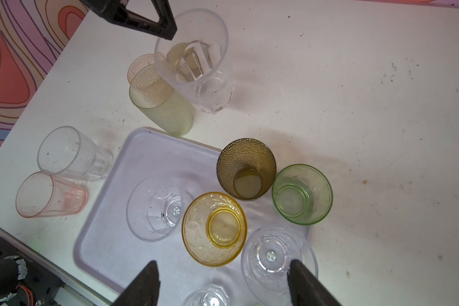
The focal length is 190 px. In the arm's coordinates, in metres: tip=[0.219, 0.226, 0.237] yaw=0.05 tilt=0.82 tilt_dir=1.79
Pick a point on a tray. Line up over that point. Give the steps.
Tray: pixel (113, 255)
Spot straight below the gripper: (239, 250)
Offset right in the image ≈ -0.235 m
Offset up in the image ≈ -0.016 m
Image right, in the arm's axes = (cos(yaw), sin(yaw)) = (cos(0.05), sin(0.05)) = (0.999, 0.050)
Image up, in the arm's axes = (-sin(yaw), cos(yaw)) = (-0.050, 0.999)
Move = offset right * image right + offset up * image up = -0.235 * (0.999, 0.050) + (-0.016) * (-0.050, 0.999) = (-0.234, -0.028) m
New position = tip + move = (0.219, 0.226) + (-0.234, -0.028) = (-0.015, 0.198) m
Length of the move = sqrt((-0.234)^2 + (-0.028)^2) = 0.236 m
Lined up before moving (within 0.02 m)? 0.236 >= 0.02, so no
